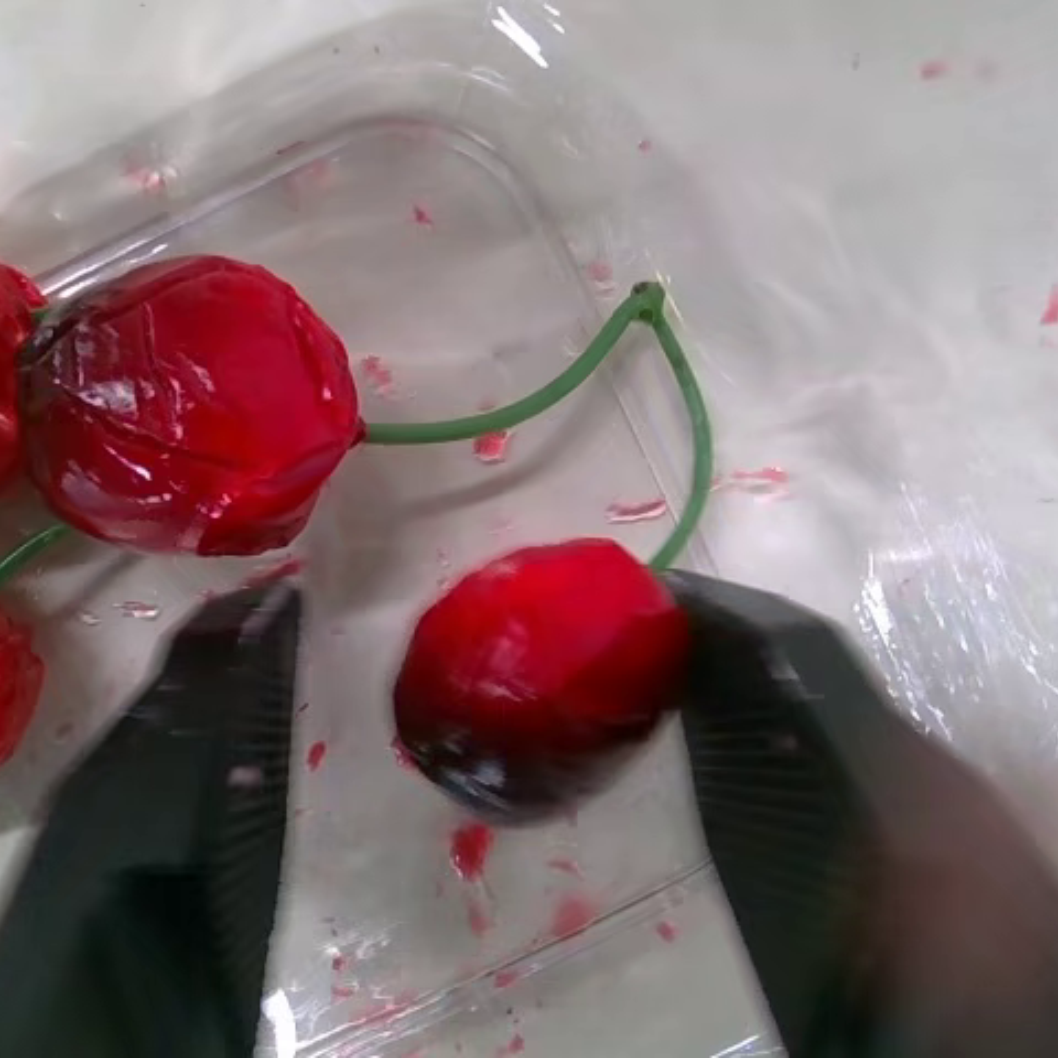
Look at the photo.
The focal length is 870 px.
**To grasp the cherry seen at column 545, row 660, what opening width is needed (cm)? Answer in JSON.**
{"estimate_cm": 3.0}

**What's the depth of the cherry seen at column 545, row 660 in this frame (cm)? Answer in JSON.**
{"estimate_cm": 7.9}

